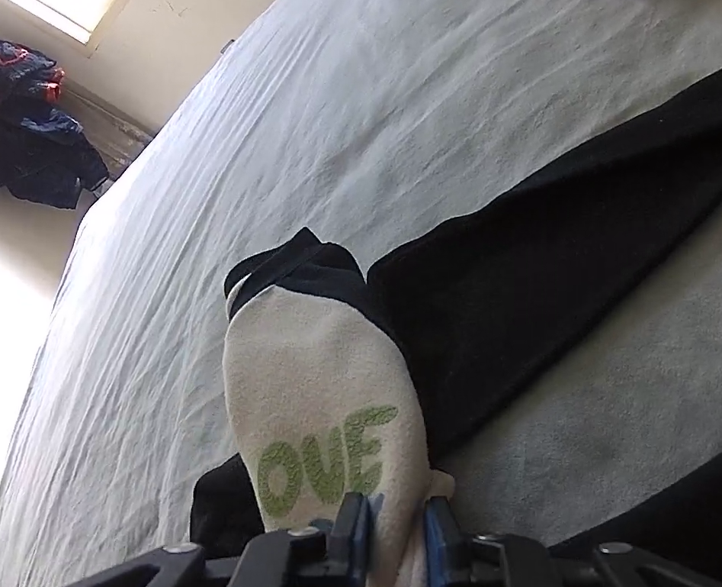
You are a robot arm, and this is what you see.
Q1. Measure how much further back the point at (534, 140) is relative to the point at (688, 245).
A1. 3.9 in

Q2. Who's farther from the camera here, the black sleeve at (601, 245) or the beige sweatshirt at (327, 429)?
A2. the black sleeve

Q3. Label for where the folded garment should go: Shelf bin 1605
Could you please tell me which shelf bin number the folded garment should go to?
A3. Shelf bin 1605

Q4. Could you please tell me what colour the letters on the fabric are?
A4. Green

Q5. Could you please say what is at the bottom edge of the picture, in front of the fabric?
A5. It is a dark robotic gripper with its jaws at the fabric.

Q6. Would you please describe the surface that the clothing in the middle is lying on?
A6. It is lying on a bed covered with a pale, wrinkled sheet.

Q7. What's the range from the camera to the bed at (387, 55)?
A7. 19.9 in

